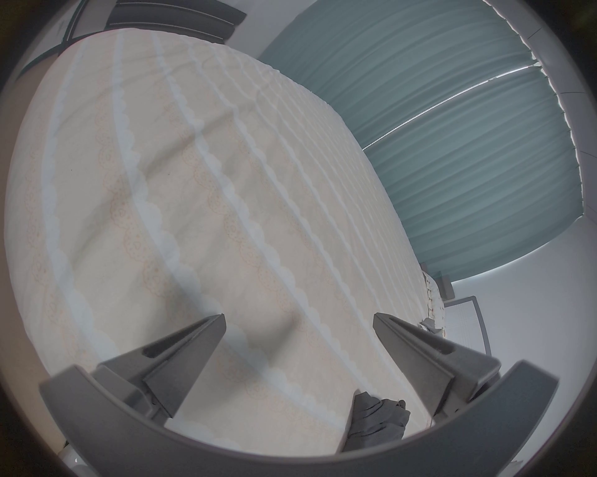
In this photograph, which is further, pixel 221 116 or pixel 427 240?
pixel 427 240

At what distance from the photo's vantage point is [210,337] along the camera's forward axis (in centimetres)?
7.4

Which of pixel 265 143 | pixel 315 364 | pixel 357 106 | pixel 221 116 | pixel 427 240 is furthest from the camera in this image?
pixel 427 240

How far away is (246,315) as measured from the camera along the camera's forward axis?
0.12 metres

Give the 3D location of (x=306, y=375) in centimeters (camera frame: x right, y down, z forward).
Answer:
(0.9, 14.3, 13.6)

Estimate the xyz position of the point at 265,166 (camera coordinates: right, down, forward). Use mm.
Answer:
(-42, -94, 199)

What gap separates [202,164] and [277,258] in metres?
0.12

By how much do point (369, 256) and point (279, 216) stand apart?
0.25 m

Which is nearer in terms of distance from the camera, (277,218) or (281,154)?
(277,218)

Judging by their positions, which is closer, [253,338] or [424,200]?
[253,338]

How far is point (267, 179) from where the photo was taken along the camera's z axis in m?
0.20

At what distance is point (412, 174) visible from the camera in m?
1.17

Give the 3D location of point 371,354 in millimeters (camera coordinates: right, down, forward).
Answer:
(127, 203, 227)

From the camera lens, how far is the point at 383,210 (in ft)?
2.23

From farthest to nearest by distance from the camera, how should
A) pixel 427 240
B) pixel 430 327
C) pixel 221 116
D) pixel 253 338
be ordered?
pixel 427 240
pixel 430 327
pixel 221 116
pixel 253 338

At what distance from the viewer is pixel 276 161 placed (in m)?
0.22

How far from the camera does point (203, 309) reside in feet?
0.33

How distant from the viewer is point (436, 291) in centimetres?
101.7

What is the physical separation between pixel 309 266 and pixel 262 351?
107 mm

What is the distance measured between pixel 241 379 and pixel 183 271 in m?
0.10

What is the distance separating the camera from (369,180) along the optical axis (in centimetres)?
69.0

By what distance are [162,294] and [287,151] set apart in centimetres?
25.8

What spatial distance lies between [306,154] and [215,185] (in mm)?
218
